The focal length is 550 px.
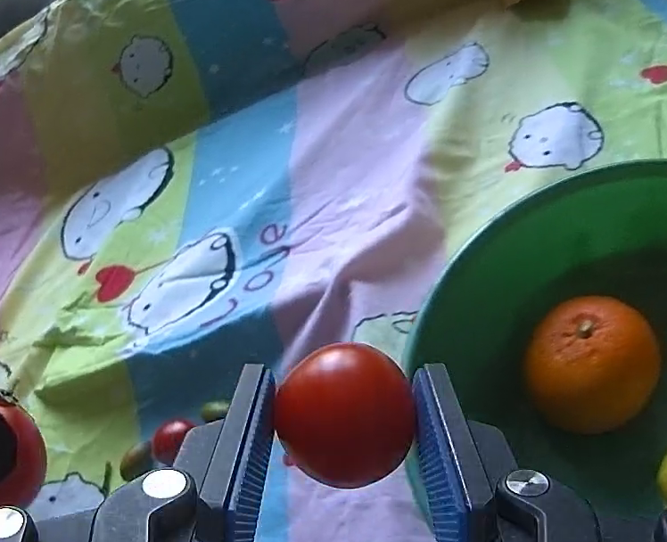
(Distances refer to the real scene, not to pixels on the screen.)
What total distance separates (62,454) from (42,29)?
1.820 feet

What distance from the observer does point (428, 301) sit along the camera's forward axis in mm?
226

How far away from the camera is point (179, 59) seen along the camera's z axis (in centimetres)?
59.6

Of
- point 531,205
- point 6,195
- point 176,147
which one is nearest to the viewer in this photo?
point 531,205

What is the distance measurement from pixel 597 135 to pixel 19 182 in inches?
27.15

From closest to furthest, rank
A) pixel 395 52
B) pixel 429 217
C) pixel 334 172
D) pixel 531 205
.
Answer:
pixel 531 205, pixel 429 217, pixel 334 172, pixel 395 52

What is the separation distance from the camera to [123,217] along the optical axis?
0.520m

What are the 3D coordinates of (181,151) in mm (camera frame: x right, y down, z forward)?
(-165, -127, 569)

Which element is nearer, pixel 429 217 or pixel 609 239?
pixel 609 239

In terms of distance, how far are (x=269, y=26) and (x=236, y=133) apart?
13.4 cm

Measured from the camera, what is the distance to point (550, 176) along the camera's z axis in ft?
1.076

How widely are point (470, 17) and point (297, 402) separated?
49.3 cm

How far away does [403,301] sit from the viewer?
317 mm

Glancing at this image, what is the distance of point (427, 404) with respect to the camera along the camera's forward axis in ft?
0.346

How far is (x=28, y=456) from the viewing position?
0.117m

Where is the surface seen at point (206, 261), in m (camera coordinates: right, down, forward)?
(-0.099, -0.007, 0.420)

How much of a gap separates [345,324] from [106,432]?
0.201 metres

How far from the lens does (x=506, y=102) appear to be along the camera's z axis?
0.398 m

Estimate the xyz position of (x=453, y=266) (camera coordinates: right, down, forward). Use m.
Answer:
(0.051, -0.001, 0.233)

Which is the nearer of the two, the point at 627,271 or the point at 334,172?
the point at 627,271

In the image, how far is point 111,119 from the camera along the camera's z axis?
2.062 ft

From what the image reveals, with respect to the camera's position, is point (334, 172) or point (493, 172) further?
point (334, 172)

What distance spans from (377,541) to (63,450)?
26.3cm
